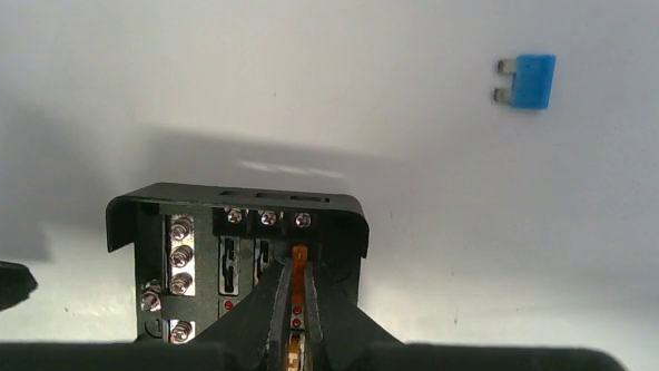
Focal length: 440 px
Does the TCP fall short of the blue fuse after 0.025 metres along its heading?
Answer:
yep
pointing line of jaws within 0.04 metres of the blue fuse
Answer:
nope
